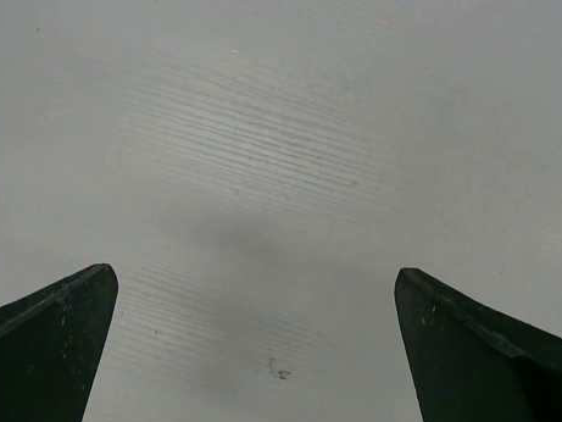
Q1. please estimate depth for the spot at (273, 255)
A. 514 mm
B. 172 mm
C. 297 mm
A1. C

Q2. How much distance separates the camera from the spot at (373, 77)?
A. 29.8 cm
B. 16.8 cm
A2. A

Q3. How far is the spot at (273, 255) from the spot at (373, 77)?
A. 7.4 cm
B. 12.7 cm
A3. B

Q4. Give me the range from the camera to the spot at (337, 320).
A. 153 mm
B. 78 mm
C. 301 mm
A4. C

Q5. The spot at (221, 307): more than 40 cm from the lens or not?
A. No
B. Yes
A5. A

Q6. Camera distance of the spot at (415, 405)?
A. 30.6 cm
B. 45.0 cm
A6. A

